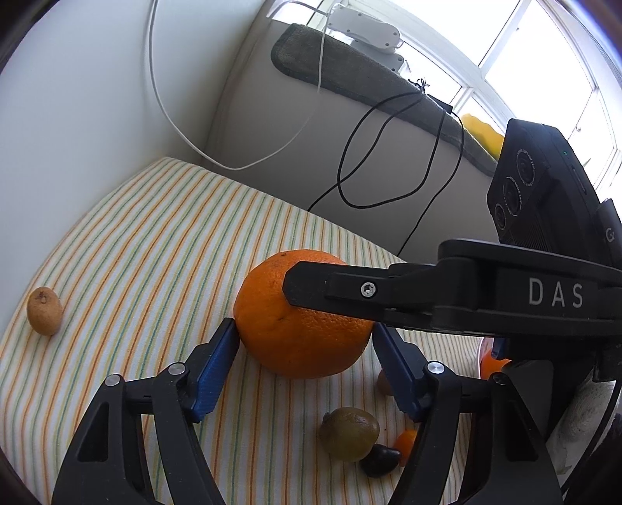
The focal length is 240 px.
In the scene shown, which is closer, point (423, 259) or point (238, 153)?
point (238, 153)

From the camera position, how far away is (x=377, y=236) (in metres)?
0.43

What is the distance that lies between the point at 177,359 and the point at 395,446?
0.15 meters

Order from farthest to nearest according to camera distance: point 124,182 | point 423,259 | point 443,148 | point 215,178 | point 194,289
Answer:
point 423,259
point 443,148
point 215,178
point 124,182
point 194,289

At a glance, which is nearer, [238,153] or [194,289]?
[194,289]

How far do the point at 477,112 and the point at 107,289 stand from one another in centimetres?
144.0

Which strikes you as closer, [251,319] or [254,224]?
[251,319]

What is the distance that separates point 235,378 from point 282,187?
0.31 m

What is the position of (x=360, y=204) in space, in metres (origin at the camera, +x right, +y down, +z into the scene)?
(0.091, -0.087, 0.381)

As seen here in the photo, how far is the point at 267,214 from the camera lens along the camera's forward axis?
21.6 cm

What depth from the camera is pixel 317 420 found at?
117 mm

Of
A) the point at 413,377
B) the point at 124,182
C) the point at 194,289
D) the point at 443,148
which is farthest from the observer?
the point at 443,148

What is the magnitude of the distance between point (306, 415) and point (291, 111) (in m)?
0.35

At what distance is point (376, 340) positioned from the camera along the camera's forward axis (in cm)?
11.0

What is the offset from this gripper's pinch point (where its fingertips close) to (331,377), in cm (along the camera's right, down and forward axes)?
(1.7, 4.4, 1.0)

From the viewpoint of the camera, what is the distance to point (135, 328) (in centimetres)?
10.3

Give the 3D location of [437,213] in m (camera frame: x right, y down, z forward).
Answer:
(0.244, -0.081, 0.385)

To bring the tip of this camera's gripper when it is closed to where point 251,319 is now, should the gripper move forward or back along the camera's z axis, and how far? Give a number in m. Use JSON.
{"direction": "back", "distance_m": 0.025}

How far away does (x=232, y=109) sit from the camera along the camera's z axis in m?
0.30

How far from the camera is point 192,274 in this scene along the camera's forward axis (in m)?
0.14

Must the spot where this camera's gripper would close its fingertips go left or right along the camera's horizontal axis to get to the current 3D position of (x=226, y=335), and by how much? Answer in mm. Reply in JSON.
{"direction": "left", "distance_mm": 36}

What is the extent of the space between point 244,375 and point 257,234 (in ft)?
0.38

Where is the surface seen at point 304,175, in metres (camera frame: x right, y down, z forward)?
(-0.002, -0.127, 0.356)

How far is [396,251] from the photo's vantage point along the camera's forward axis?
1.540 ft

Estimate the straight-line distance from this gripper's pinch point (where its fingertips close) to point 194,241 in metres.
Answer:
0.10

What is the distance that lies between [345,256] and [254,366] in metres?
0.14

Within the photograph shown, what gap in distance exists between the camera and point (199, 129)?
28.1cm
